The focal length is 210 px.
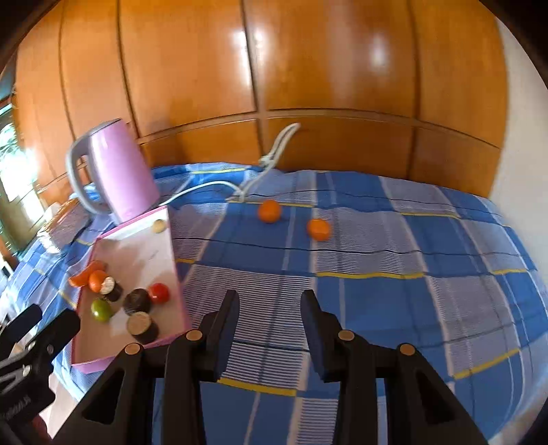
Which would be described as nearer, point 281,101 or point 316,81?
point 316,81

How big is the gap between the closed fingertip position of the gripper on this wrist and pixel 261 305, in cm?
12.0

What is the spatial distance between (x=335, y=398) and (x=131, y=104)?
76.9 centimetres

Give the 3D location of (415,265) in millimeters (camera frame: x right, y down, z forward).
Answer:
(215, 39, 254)

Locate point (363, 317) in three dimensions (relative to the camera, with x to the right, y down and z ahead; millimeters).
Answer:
(108, 90, 211)

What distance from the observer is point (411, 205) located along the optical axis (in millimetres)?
364

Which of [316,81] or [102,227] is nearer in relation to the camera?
[316,81]

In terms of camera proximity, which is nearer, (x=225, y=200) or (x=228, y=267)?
(x=228, y=267)

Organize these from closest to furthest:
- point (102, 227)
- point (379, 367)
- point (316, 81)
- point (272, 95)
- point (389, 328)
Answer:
point (379, 367), point (389, 328), point (316, 81), point (272, 95), point (102, 227)

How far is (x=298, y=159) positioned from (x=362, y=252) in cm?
30.3

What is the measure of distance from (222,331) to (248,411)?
0.454 ft

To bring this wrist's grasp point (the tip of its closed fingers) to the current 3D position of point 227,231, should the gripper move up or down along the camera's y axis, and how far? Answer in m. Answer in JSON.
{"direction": "up", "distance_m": 0.048}

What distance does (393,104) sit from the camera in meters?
0.35

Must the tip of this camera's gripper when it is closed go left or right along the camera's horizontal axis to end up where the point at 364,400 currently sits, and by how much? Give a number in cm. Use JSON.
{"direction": "right", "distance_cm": 2.6}

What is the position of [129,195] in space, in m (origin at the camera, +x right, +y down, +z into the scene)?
(-0.303, -0.094, 0.375)

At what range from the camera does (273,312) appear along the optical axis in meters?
0.23

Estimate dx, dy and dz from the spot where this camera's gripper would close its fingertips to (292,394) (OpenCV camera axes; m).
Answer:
(0.020, 0.108, 0.026)

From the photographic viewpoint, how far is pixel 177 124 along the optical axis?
1.526 feet

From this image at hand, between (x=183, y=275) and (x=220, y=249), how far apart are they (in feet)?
0.23

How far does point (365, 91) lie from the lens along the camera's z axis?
34.9 centimetres

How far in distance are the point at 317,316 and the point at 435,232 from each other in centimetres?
35.4

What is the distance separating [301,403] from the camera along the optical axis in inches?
5.79

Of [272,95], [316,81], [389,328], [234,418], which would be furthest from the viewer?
[272,95]

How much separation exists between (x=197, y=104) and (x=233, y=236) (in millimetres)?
363

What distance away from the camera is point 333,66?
1.069 ft

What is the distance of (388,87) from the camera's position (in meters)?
0.33

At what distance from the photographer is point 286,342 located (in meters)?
0.20
